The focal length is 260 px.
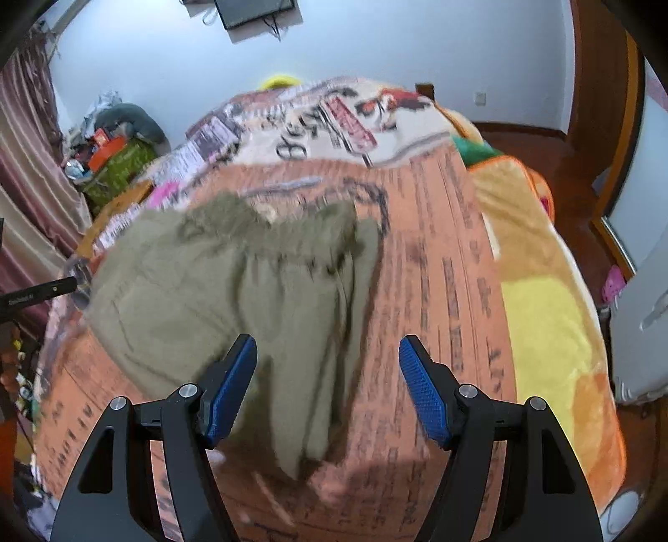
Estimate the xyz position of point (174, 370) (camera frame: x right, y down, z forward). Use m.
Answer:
(-0.090, 0.055, 0.127)

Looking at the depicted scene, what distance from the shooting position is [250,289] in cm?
16.3

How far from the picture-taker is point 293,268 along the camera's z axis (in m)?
0.175

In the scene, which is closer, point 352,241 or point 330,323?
point 330,323

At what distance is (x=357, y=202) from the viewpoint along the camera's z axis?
0.276 metres

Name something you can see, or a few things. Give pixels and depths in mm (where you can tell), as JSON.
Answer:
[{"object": "pants", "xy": [234, 287], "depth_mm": 162}, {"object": "yellow-orange blanket", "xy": [543, 317], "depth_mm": 165}, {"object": "white appliance", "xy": [643, 317]}]

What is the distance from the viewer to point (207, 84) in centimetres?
112.0

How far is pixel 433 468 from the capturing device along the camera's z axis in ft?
0.322

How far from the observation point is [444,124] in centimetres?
33.7

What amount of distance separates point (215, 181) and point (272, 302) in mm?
321

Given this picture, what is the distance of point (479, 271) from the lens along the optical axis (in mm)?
198

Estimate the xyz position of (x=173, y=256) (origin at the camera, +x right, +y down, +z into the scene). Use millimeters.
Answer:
(-124, -17, 183)

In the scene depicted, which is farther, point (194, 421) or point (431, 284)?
point (431, 284)

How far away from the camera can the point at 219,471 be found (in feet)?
0.318

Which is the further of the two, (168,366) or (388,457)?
(168,366)

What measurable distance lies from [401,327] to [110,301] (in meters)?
0.241

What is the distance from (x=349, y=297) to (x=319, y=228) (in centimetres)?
6.2

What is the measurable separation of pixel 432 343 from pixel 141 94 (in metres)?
2.029
